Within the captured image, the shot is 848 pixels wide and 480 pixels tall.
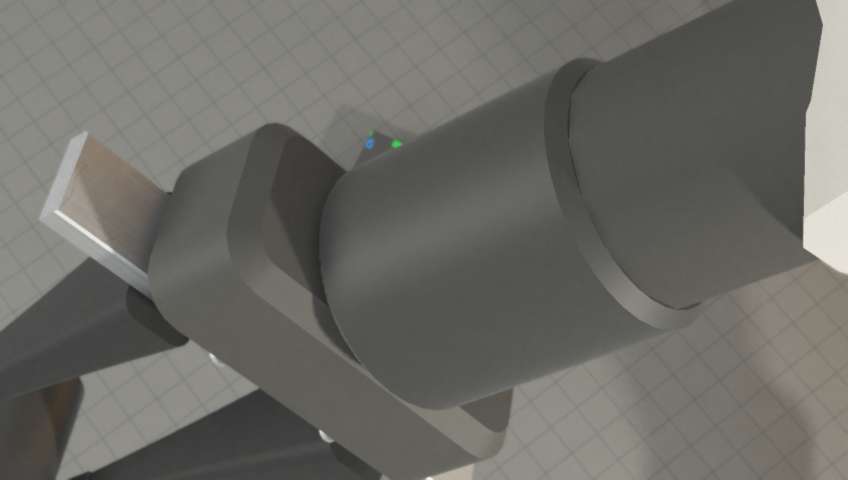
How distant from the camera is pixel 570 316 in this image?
27.6 cm

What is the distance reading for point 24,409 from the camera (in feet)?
1.33

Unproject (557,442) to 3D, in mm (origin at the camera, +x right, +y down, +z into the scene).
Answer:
(68, 104, 774)

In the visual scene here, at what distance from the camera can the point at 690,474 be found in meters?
0.77

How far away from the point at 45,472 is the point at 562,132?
0.670 feet

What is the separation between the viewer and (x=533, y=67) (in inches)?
33.01

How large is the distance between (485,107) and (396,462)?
90 mm

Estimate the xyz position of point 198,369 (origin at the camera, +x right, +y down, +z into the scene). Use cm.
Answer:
(-11.8, 6.7, 78.7)

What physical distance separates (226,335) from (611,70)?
9.6 cm

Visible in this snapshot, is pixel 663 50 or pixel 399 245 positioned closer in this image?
pixel 663 50

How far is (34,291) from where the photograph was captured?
801 millimetres

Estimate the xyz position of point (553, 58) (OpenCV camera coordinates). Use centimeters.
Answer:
(7.2, -10.1, 84.0)

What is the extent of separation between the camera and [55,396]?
41.6cm

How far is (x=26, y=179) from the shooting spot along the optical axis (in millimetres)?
820

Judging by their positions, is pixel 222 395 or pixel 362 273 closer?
pixel 362 273

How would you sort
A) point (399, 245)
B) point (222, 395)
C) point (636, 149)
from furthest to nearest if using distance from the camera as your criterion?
1. point (222, 395)
2. point (399, 245)
3. point (636, 149)

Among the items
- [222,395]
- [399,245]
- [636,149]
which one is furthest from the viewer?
[222,395]

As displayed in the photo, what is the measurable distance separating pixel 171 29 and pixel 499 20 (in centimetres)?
18.4

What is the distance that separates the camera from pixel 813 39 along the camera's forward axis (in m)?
0.24

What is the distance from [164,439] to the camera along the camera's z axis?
1.311 ft

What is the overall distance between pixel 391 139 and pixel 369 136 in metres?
0.01

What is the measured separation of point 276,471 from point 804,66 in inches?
6.94
